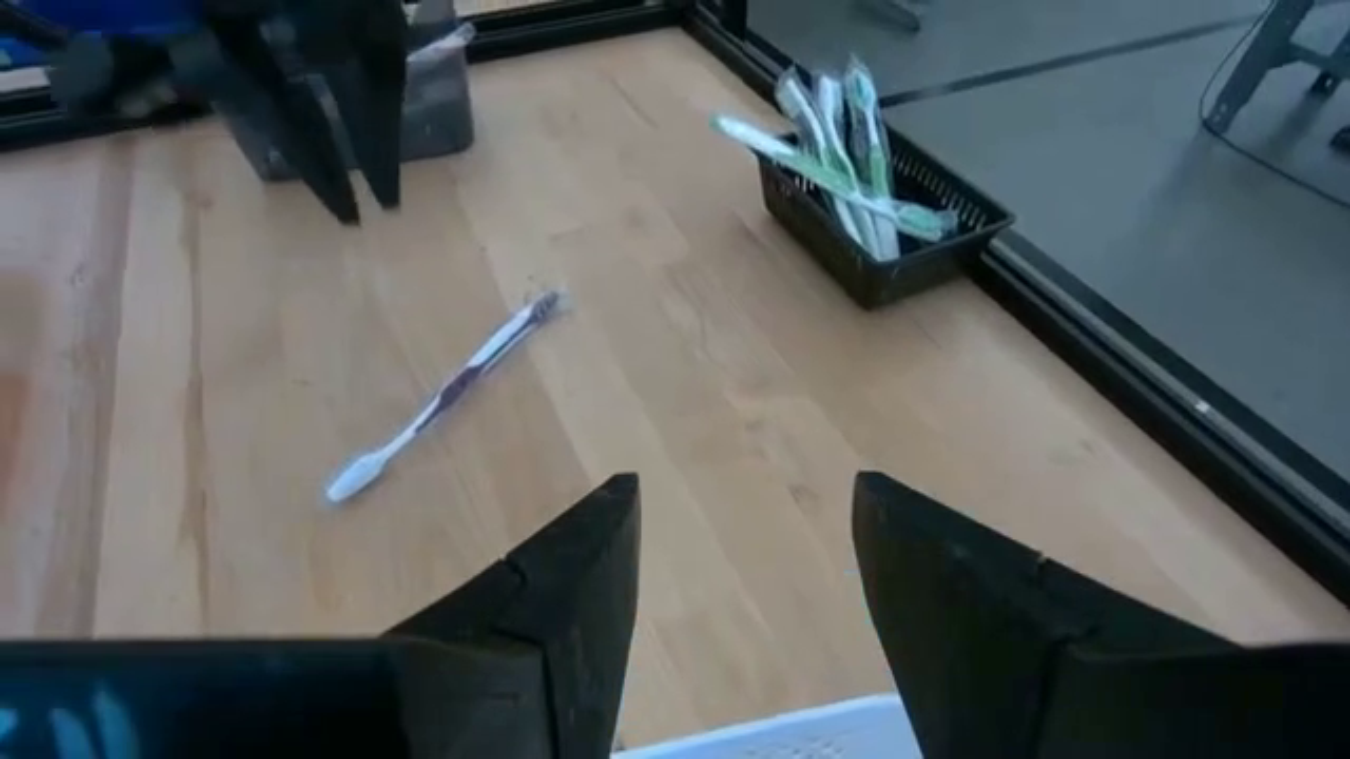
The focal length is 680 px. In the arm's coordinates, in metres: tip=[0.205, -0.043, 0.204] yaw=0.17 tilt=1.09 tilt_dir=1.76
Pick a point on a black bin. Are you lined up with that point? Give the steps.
Black bin: pixel (878, 283)
Going straight down, the gripper lands: below the image
Error right in the image: about 0.110 m
Error up in the image: about 0.274 m
Image right, in the arm's axes = (cos(yaw), sin(yaw)) = (cos(0.17), sin(0.17)) = (0.986, 0.169)
Image up, in the arm's axes = (-sin(yaw), cos(yaw)) = (-0.169, 0.986)
Move = error right * image right + error up * image up = 0.110 * (0.986, 0.169) + 0.274 * (-0.169, 0.986) = (0.062, 0.289) m
Target = tip + move = (0.205, -0.043) + (0.062, 0.289) = (0.267, 0.246) m
Distance to move = sqrt(0.062^2 + 0.289^2) = 0.296 m
Lined up (within 0.02 m)? 0.296 >= 0.02, so no
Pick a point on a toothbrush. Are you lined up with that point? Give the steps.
Toothbrush: pixel (368, 464)
Going straight down, the gripper lands: below the image
Error right in the image: about -0.182 m
Error up in the image: about 0.149 m
Image right, in the arm's axes = (cos(yaw), sin(yaw)) = (cos(0.17), sin(0.17)) = (0.986, 0.169)
Image up, in the arm's axes = (-sin(yaw), cos(yaw)) = (-0.169, 0.986)
Move = error right * image right + error up * image up = -0.182 * (0.986, 0.169) + 0.149 * (-0.169, 0.986) = (-0.205, 0.116) m
Target = tip + move = (0.205, -0.043) + (-0.205, 0.116) = (0.000, 0.073) m
Distance to move = sqrt((-0.205)^2 + 0.116^2) = 0.236 m
Lined up (within 0.02 m)? 0.236 >= 0.02, so no
